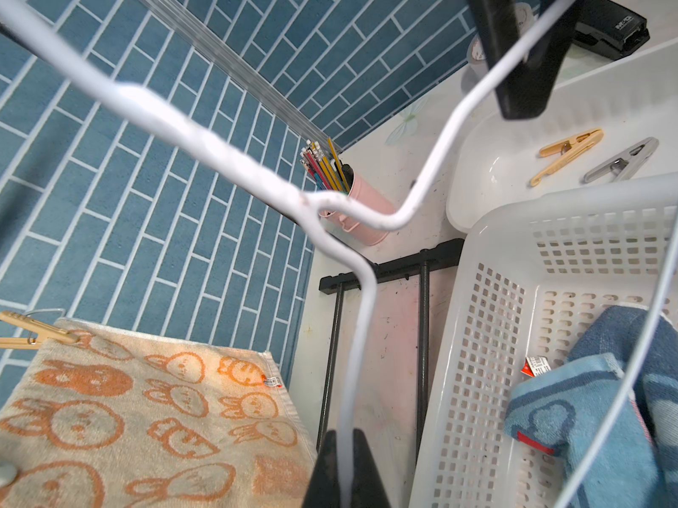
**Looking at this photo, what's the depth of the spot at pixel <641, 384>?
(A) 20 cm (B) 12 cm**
A

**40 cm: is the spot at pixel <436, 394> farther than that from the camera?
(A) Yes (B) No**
B

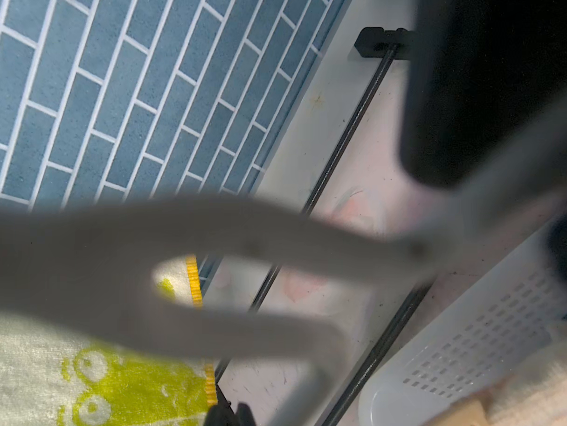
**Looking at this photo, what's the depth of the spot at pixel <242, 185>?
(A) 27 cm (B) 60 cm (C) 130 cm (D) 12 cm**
B

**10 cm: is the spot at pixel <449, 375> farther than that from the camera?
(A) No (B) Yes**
B

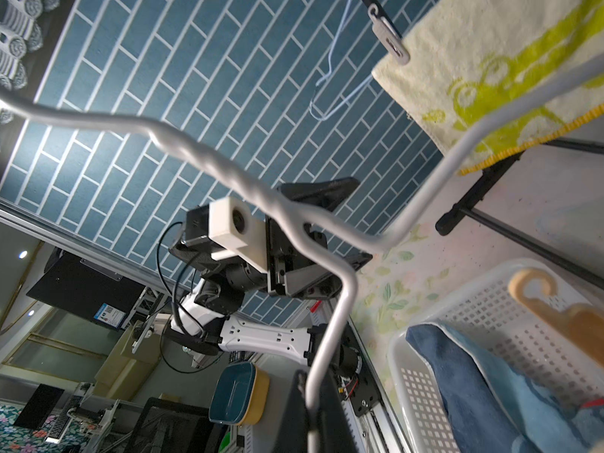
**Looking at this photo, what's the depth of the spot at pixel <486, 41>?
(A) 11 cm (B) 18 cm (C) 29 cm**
C

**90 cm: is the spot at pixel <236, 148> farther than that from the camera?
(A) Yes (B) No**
B

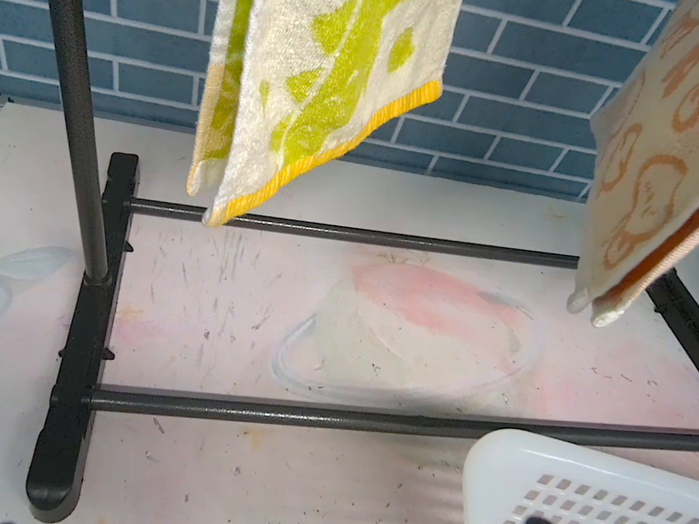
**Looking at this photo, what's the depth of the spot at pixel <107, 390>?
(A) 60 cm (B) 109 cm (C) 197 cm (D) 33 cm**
D

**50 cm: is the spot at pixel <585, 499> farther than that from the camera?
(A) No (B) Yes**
A

